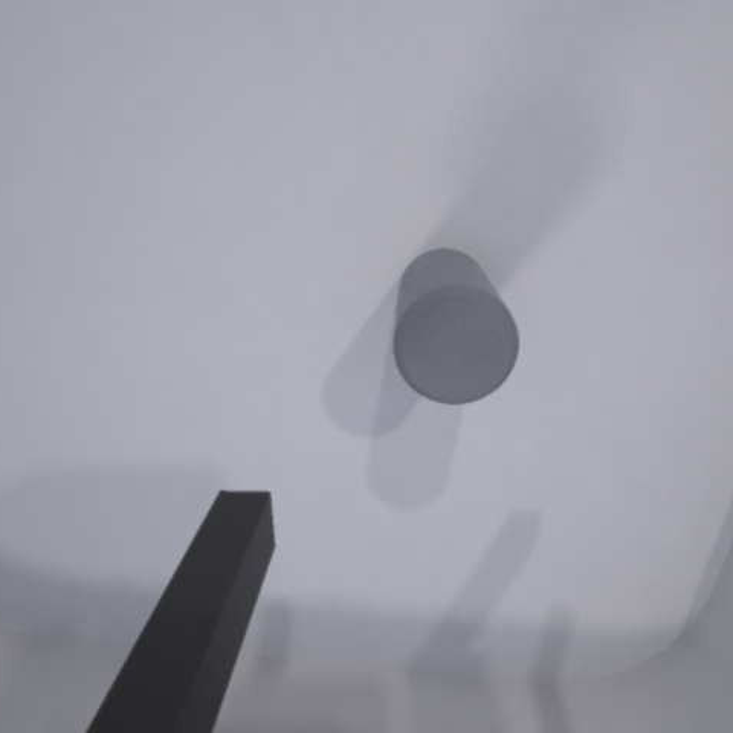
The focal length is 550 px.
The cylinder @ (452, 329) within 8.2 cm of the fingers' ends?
yes
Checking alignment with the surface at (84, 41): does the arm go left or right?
left
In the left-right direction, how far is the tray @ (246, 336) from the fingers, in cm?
6.0 cm to the left
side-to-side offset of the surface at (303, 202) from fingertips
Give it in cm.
4.2 cm to the left
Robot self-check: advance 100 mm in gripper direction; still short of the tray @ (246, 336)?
no
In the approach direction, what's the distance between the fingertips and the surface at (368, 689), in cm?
5.3 cm
